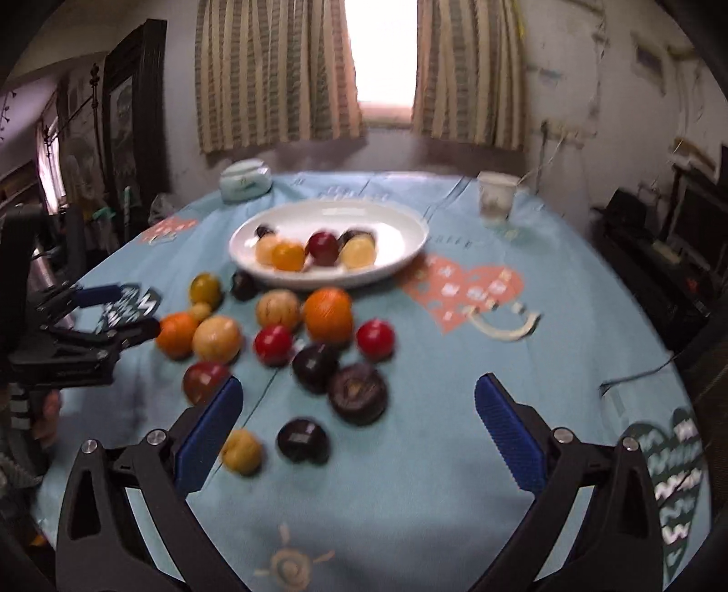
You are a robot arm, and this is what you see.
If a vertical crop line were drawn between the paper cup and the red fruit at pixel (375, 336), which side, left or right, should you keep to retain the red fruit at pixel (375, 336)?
left
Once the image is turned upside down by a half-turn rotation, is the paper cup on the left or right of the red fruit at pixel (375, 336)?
left
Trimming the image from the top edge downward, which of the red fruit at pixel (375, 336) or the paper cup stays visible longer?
the red fruit
